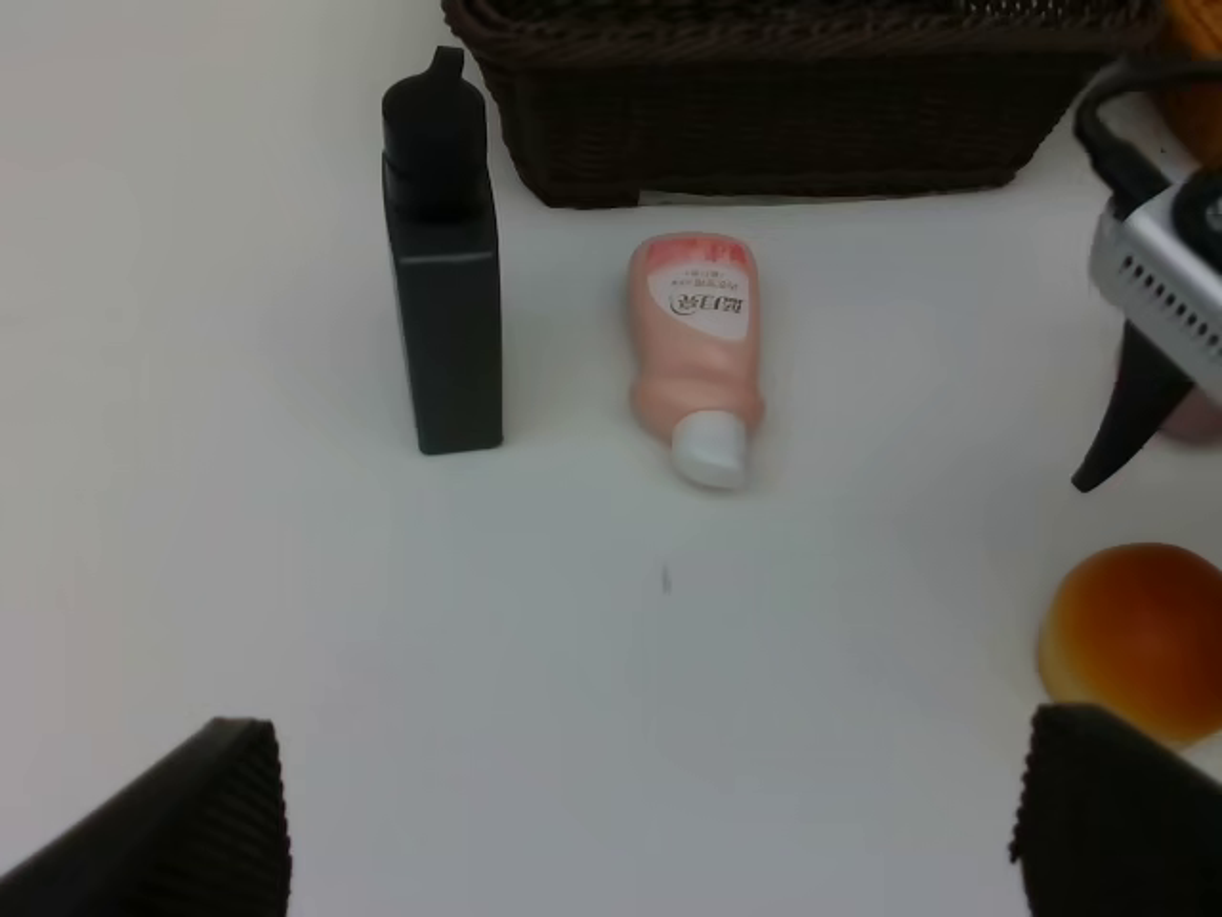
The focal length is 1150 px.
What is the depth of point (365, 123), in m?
0.553
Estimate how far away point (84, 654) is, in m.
0.390
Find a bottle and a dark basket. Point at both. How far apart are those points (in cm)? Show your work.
Bottle: pixel (694, 281), depth ~ 46.7 cm
Dark basket: pixel (625, 96), depth ~ 47.1 cm
Offset across the image ~ 8.0 cm
Depth offset = 47.1 - 46.7 = 0.4 cm
Total distance = sqrt(offset across the image**2 + depth offset**2) = sqrt(8.0**2 + 0.4**2) = 8.0 cm
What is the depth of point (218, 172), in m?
0.526
